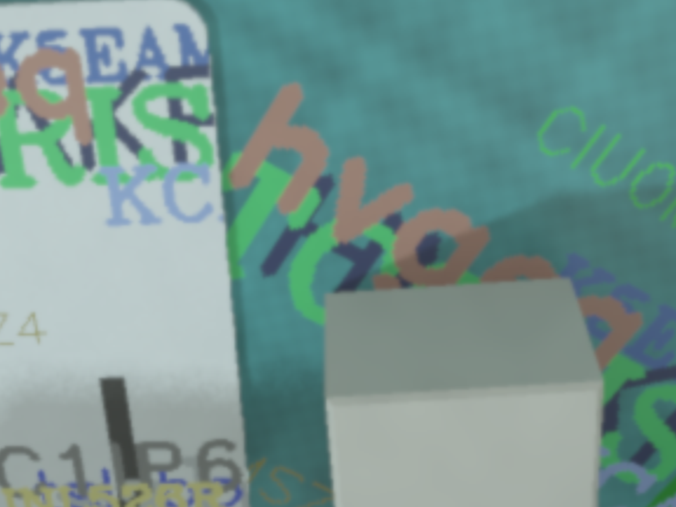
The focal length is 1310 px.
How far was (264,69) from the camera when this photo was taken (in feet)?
0.340

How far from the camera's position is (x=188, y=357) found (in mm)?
115

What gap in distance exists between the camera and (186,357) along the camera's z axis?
0.378 feet

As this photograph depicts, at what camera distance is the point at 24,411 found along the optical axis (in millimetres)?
118

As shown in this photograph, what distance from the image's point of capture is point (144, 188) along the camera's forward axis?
0.107 m

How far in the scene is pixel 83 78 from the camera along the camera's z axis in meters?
0.103

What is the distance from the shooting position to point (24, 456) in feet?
0.394
